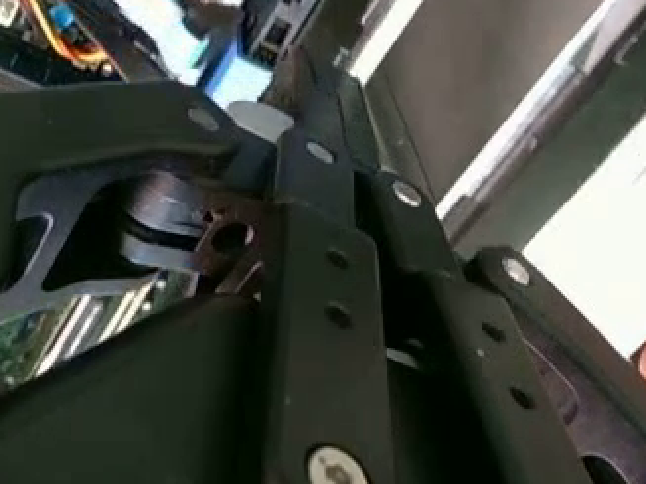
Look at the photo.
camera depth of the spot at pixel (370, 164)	13 centimeters
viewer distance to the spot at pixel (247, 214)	11 centimeters
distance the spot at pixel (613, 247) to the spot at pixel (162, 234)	41 centimeters
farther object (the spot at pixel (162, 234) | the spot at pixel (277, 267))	the spot at pixel (162, 234)
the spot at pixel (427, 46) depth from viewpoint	32 centimeters
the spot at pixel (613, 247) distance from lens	47 centimeters
